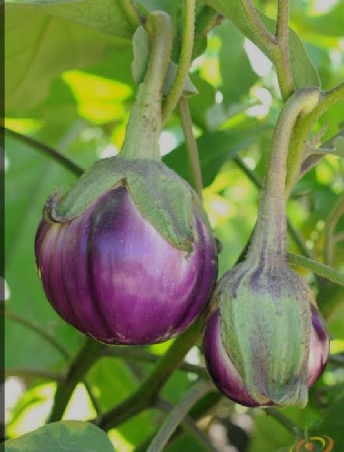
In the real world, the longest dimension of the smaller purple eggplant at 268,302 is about 15.3 centimetres.
